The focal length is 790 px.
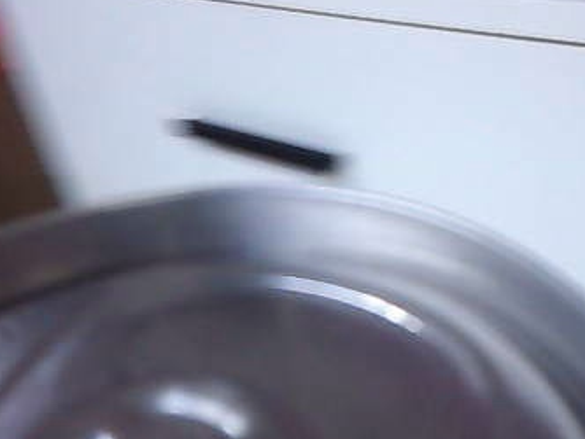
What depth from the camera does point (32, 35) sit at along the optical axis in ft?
2.321

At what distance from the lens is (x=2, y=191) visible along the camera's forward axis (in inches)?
82.76

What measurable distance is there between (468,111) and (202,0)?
0.204 m

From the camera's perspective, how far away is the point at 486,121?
41.7cm

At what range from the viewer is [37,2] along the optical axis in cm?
67.4

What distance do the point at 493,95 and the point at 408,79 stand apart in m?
0.054

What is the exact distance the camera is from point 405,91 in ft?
1.466

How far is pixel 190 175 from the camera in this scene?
2.143 feet

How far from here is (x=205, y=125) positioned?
58.3 cm

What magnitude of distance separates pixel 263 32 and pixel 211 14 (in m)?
0.047

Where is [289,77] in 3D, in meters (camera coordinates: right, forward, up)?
(-0.001, 0.509, 0.089)

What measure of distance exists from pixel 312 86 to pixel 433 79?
0.314ft

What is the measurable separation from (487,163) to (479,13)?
0.274ft

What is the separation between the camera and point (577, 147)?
1.260 ft

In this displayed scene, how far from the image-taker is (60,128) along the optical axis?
30.07 inches

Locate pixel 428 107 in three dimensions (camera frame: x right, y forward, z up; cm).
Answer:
(7.5, 44.1, 6.3)

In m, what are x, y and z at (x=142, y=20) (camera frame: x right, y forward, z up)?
(-0.104, 0.587, 0.140)
